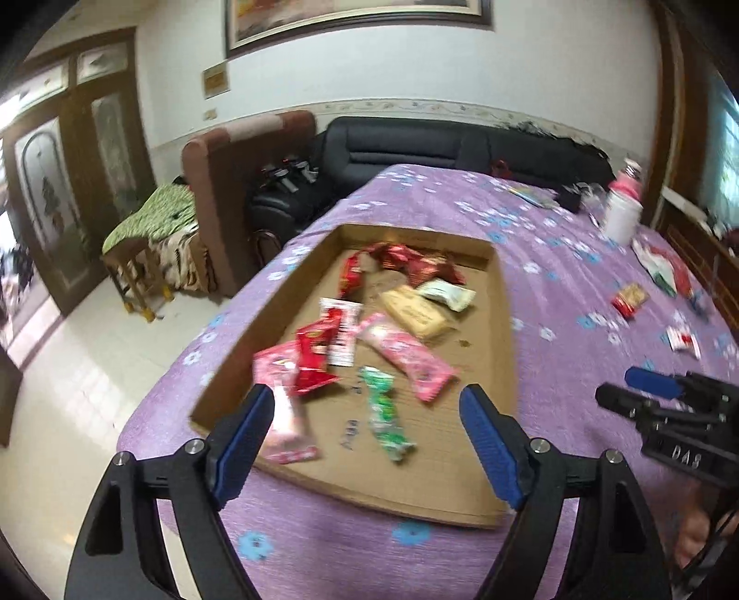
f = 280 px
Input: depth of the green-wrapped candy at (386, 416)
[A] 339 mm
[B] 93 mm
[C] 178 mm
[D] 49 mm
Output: [C] 178 mm
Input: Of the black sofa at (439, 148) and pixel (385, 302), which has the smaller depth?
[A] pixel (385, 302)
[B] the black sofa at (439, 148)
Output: [A] pixel (385, 302)
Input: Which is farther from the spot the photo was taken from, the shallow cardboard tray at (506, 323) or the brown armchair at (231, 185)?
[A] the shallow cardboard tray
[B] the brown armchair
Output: [B] the brown armchair
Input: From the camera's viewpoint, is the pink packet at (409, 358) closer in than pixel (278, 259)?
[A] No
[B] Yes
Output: [B] Yes
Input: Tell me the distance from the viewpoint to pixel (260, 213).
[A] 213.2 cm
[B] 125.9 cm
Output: [B] 125.9 cm
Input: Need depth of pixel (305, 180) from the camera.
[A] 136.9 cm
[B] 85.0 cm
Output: [A] 136.9 cm
